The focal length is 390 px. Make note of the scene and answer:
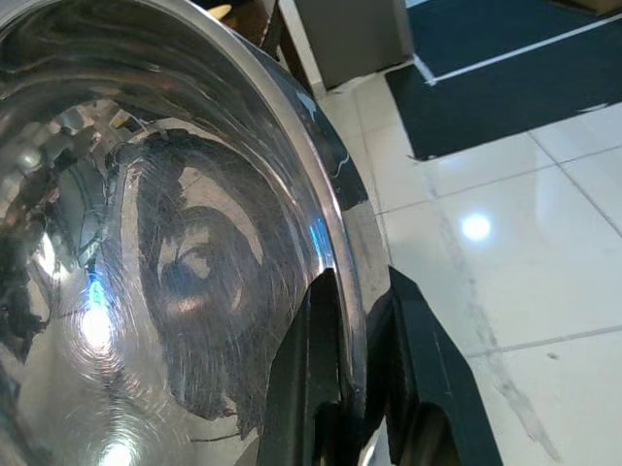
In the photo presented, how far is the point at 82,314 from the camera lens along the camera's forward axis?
148 mm

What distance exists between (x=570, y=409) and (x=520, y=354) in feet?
0.401

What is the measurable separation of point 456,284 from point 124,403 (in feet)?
3.065

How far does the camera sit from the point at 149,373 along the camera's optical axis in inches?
5.39

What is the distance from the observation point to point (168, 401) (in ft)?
0.433

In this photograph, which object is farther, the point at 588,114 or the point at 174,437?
the point at 588,114

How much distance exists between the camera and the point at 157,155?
135 millimetres

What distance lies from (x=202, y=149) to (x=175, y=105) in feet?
0.053

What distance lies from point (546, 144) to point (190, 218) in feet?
4.355

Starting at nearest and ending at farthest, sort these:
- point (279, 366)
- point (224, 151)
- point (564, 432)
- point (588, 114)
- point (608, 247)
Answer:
point (279, 366) < point (224, 151) < point (564, 432) < point (608, 247) < point (588, 114)

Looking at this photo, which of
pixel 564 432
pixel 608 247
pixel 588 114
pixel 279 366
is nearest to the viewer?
pixel 279 366

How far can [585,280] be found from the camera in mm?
862

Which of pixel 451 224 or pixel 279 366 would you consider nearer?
pixel 279 366

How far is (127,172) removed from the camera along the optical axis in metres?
0.141

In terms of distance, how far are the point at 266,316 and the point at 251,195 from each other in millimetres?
36

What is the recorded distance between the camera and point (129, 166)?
0.461ft

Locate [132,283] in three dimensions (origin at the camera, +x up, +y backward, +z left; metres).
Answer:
(-0.020, -0.142, 0.064)

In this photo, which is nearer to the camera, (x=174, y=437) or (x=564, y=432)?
(x=174, y=437)

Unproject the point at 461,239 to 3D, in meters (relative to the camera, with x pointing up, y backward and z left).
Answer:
(-0.032, -1.061, -0.401)

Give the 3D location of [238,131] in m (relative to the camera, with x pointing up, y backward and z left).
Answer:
(0.028, -0.114, 0.021)

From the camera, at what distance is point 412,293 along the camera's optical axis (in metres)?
0.083

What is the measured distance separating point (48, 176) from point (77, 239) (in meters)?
0.026

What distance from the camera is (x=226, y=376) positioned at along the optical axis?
0.398ft
